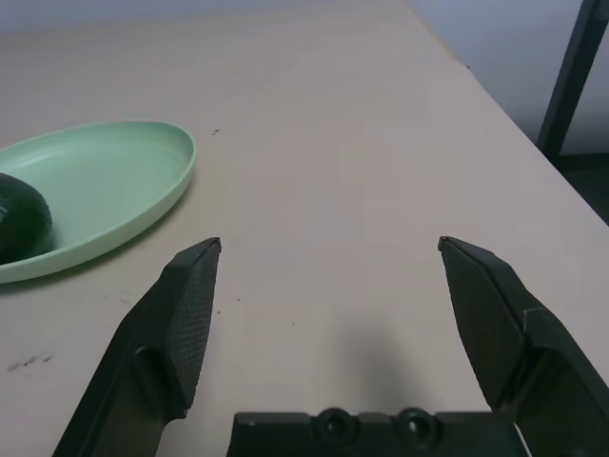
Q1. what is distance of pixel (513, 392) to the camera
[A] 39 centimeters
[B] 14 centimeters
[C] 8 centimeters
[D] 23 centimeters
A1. C

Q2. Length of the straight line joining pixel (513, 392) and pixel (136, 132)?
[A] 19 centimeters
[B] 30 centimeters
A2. B

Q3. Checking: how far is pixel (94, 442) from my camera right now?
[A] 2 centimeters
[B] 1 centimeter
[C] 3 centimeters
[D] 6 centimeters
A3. D

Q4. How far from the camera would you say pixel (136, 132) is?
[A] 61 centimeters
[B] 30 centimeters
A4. B

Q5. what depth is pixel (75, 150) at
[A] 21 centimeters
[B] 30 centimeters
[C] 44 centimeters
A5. B

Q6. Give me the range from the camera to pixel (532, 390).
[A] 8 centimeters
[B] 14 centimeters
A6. A

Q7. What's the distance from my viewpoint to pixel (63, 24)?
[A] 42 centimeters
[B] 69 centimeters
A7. B

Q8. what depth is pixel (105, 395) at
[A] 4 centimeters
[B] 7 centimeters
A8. B

